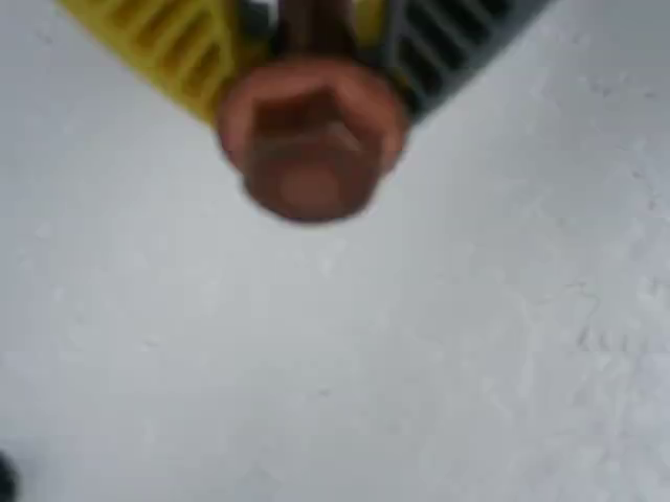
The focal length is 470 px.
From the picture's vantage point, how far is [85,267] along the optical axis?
0.24 metres

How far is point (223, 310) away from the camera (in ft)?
0.84

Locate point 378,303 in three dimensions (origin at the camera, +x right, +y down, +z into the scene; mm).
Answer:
(31, 34, 271)

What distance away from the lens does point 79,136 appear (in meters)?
0.24

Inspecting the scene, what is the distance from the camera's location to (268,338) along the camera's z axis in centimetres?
26.4

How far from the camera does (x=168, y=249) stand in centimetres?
24.8

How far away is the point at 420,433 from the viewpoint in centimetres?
28.8

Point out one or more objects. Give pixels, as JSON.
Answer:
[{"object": "copper bolt", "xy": [311, 141]}]

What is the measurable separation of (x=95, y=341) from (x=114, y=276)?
0.04 metres

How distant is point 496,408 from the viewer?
29.5cm

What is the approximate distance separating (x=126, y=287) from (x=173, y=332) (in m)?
0.03

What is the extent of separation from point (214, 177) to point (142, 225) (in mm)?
44

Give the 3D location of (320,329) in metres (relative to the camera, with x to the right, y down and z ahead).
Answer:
(-0.002, 0.048, 0.268)

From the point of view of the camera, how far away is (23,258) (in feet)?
0.78

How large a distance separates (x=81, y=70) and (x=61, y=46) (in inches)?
0.54
